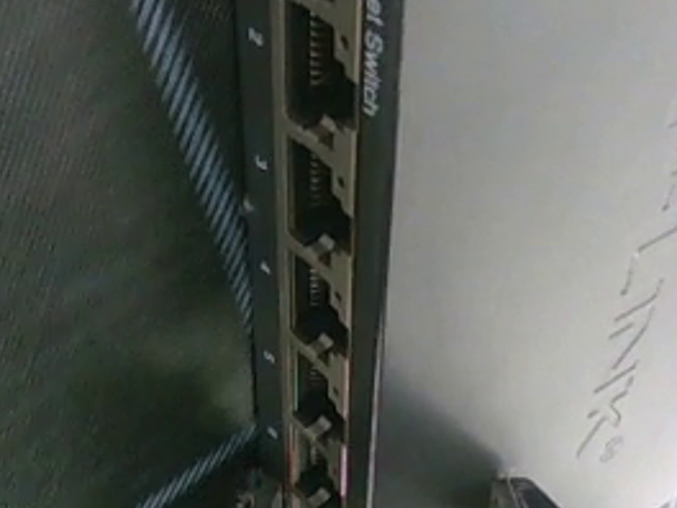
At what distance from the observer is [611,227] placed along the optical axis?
13.2 cm

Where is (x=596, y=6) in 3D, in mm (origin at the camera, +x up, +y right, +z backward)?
(25, 27, -106)

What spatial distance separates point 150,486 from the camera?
134 millimetres

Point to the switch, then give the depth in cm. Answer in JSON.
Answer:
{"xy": [611, 139], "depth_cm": 12.1}

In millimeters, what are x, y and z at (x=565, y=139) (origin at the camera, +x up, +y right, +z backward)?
(13, 26, -115)

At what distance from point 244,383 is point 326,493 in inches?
0.74

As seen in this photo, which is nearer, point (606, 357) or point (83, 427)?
point (83, 427)

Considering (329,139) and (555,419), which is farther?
(555,419)

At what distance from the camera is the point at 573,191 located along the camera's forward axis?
0.398 ft

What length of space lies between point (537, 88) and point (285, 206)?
0.096 ft

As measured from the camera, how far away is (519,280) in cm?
12.4

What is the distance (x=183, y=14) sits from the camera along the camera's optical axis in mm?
102

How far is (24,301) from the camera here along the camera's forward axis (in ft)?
0.349

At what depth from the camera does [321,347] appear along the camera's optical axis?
12.0cm

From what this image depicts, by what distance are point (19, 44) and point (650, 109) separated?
73mm

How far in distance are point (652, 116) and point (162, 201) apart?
6.0cm

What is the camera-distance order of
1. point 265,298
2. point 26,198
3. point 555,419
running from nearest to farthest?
point 26,198 → point 265,298 → point 555,419

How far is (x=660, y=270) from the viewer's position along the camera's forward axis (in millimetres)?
149
